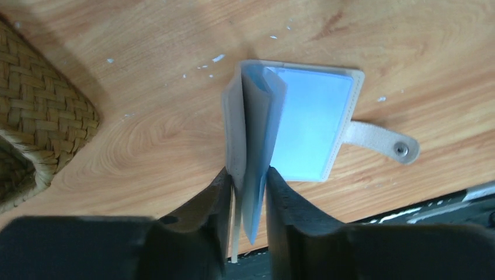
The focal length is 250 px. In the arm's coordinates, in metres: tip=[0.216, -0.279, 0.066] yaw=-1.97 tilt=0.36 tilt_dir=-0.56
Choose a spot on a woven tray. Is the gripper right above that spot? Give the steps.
Woven tray: at (48, 116)
Spot straight below the gripper: (249, 172)
Gap right in the image ≈ -0.112 m
Gap up in the image ≈ 0.031 m
Image right, in the arm's axes = (cos(yaw), sin(yaw)) = (cos(-1.97), sin(-1.97)) = (-0.389, -0.921)
Image up, in the arm's axes = (-sin(yaw), cos(yaw)) = (0.921, -0.389)
Move = gap right * image right + gap up * image up = -0.112 * (-0.389, -0.921) + 0.031 * (0.921, -0.389) = (0.072, 0.091) m
New position = tip + move = (0.216, -0.279) + (0.072, 0.091) = (0.288, -0.188) m
Distance to move = sqrt(0.072^2 + 0.091^2) = 0.116 m
Lined up (within 0.02 m)? 0.116 >= 0.02, so no
